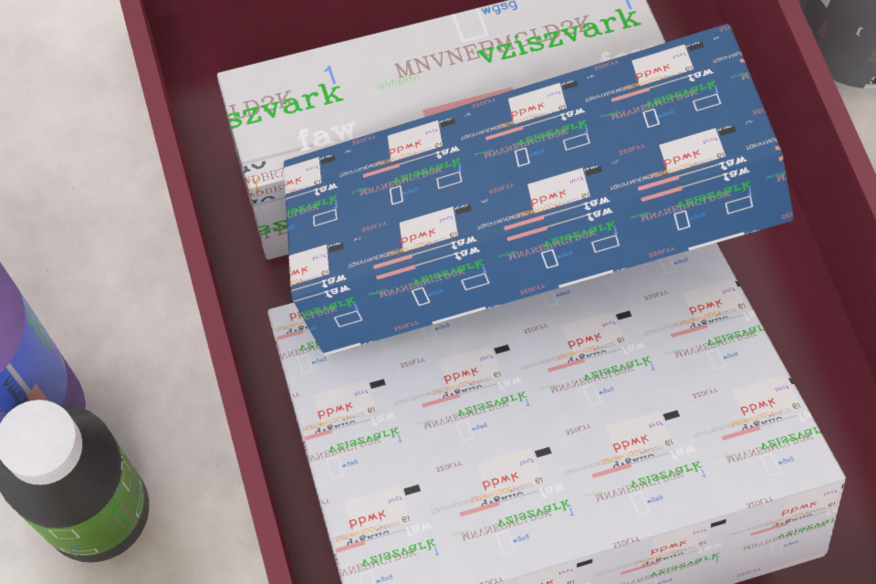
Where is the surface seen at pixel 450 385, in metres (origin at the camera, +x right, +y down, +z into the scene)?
(0.005, 0.038, 0.615)

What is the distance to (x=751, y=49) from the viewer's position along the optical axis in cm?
74.1

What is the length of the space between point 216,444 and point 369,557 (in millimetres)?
145

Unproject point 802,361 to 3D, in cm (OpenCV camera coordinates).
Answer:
(17.1, 3.3, 70.2)

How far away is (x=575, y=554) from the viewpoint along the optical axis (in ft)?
1.842

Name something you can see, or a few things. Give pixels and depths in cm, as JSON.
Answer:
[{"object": "box", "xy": [568, 439], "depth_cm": 59.4}]

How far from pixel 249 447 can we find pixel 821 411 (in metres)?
0.268

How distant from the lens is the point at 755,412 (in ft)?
1.952

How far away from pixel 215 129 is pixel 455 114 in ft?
0.507

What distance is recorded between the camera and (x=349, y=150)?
25.58 inches

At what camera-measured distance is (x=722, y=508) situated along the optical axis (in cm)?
56.9

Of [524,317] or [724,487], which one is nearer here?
[724,487]

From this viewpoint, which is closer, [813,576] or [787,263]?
[813,576]

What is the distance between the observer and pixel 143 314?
0.710 m

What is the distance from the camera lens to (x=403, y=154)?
2.091 feet

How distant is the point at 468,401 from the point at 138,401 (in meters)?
0.174

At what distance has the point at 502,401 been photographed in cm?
60.8
